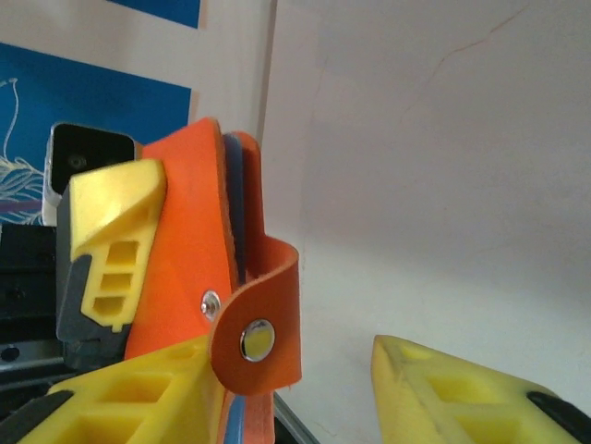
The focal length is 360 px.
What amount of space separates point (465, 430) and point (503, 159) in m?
0.241

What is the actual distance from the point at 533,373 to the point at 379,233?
175mm

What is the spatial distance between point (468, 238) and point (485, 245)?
1.4 cm

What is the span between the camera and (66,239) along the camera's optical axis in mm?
125

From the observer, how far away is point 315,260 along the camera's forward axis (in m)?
0.467

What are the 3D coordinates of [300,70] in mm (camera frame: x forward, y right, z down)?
(555, 10, -232)

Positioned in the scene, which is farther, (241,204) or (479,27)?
(479,27)

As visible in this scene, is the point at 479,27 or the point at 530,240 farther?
the point at 479,27

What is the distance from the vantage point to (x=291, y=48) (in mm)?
594

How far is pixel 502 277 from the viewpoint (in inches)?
9.70

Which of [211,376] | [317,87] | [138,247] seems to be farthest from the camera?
[317,87]

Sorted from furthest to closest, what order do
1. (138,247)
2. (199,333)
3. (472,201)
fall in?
(472,201) > (138,247) > (199,333)

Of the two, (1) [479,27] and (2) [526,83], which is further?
(1) [479,27]

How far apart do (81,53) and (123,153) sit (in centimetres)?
49.6

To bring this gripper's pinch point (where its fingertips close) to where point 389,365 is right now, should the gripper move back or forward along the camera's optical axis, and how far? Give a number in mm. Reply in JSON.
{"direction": "back", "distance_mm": 17}

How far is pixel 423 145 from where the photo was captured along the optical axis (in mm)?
320

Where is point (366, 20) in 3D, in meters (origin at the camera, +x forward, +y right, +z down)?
(0.411, 0.083, -0.229)

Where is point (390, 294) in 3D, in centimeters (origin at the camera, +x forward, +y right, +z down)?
(34.1, 9.1, 6.8)

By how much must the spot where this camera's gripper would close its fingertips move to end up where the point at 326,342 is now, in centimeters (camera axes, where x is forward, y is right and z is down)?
(33.6, 3.7, 10.9)

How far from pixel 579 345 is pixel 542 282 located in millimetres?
39

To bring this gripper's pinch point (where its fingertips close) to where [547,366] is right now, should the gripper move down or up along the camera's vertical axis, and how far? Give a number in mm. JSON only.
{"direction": "down", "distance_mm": 54}

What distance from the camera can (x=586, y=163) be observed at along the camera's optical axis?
20.8 cm

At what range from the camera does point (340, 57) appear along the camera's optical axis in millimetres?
456

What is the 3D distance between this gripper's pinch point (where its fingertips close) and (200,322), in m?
0.028

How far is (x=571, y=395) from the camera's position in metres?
0.205

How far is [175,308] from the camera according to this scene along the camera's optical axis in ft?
0.369

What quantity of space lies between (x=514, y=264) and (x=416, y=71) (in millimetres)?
195
